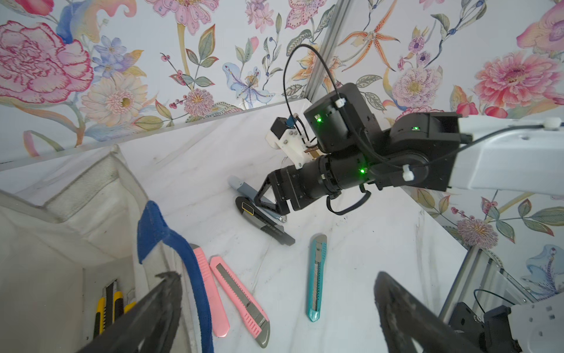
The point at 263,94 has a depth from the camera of 72.9 cm.
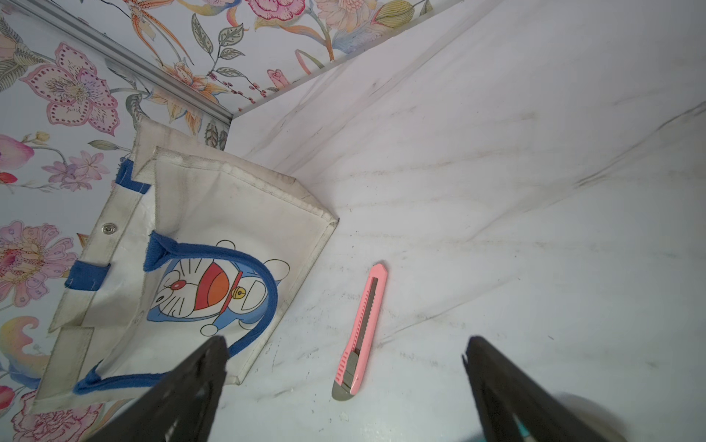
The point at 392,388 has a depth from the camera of 27.2 cm.
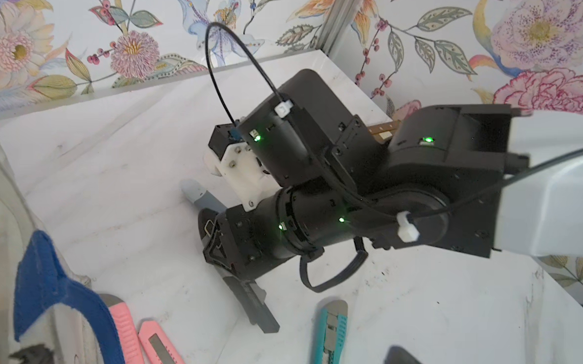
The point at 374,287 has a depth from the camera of 48.6 cm.
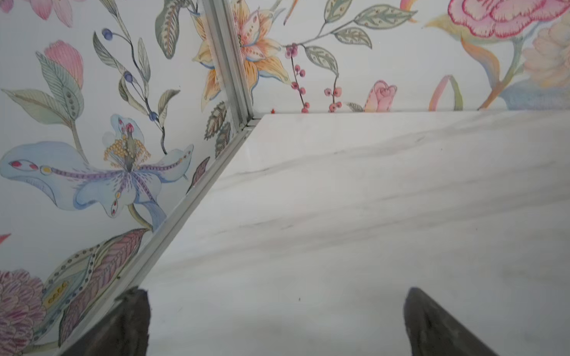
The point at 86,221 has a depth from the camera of 28.4 cm.
